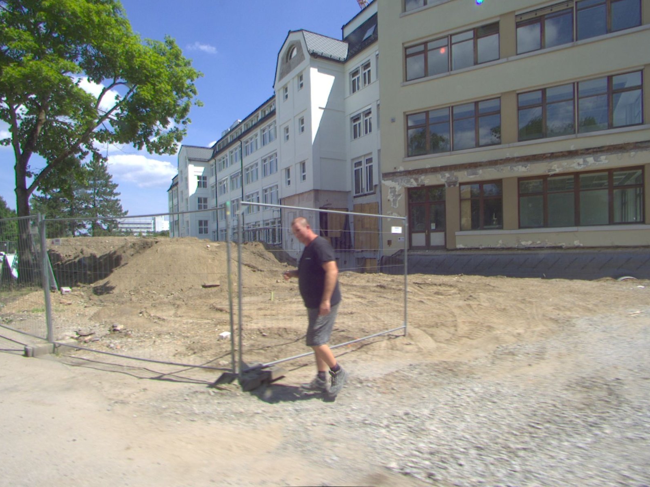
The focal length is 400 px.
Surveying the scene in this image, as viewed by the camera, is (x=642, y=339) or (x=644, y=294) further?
(x=644, y=294)

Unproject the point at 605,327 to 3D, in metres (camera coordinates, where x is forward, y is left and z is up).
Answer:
(7.36, -5.20, -1.50)

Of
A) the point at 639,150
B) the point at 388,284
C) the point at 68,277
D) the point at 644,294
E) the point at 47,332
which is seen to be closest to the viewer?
the point at 47,332

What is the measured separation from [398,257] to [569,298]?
13.0 m

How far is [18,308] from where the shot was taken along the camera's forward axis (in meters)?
10.1

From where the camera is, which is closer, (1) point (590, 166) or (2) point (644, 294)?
(2) point (644, 294)

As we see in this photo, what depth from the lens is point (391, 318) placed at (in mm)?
8368

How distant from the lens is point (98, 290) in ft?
43.5

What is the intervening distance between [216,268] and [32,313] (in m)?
6.57

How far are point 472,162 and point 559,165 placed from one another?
405 centimetres

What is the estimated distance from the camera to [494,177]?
20.7 metres

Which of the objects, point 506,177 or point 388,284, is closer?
point 388,284

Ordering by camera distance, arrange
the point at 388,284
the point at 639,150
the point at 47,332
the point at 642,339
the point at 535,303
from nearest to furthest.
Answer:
the point at 642,339
the point at 47,332
the point at 535,303
the point at 388,284
the point at 639,150

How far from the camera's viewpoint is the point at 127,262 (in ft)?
53.8

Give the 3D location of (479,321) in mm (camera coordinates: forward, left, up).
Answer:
(8114, -3160, -1543)

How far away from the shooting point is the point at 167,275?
14.0 metres

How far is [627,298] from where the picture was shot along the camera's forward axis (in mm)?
10569

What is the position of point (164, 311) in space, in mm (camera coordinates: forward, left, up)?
(9589, 3869, -1585)

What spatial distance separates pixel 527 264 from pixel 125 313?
18.2 metres

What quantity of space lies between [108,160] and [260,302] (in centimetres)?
938

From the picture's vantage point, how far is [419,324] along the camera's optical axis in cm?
781

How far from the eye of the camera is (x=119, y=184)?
227 ft

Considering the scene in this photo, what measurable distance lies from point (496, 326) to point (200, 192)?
7173cm
